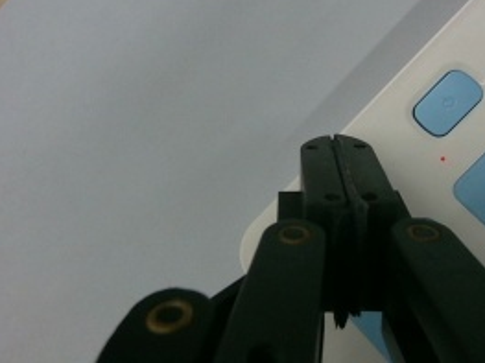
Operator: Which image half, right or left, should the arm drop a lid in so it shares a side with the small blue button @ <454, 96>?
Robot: right
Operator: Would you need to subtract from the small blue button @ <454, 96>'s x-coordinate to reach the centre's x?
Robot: yes
